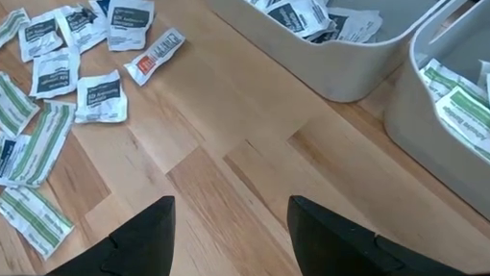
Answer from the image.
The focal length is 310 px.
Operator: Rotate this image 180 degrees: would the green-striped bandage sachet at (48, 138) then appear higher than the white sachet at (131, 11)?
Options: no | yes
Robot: yes
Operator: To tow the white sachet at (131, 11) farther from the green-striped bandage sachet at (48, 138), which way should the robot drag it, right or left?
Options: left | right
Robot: right
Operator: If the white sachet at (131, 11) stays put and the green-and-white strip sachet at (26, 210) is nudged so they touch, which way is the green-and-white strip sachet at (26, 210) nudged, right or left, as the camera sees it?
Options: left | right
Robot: right
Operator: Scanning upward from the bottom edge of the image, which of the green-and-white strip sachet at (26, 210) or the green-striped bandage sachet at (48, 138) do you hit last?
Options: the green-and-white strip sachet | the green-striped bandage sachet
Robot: the green-striped bandage sachet
